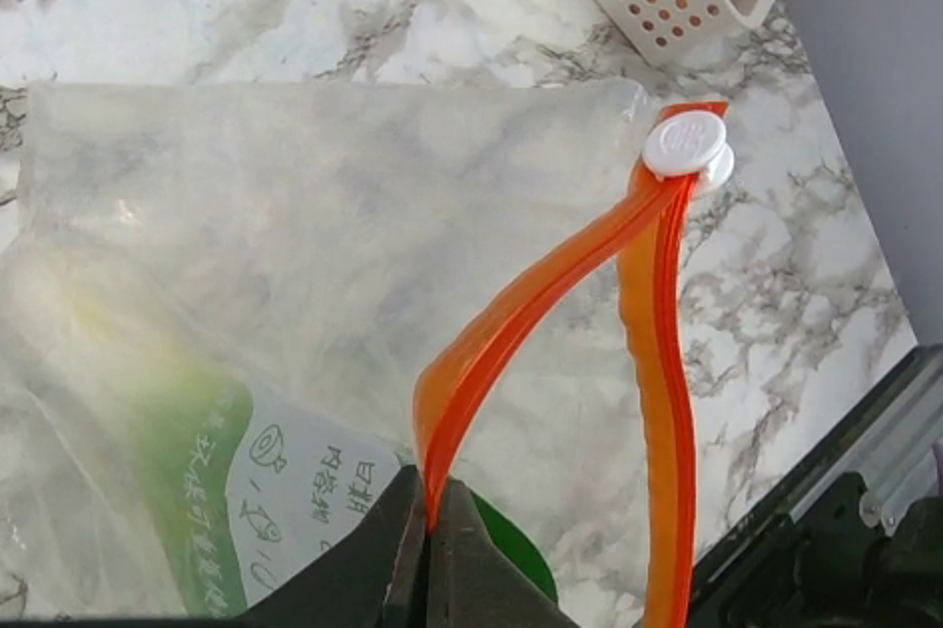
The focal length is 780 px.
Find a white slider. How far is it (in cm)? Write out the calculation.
Pixel: (698, 130)
Edges: (679, 175), (711, 114)
Size in the image = sqrt((711 - 679)**2 + (175 - 114)**2) = 69 px
Physical size ~ 1.2 cm
Depth = focal length * physical size / size in the image = 780 * 1.2 / 69 = 13.6 cm
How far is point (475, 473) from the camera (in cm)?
45.7
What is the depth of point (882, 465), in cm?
67.6
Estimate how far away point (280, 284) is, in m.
0.39
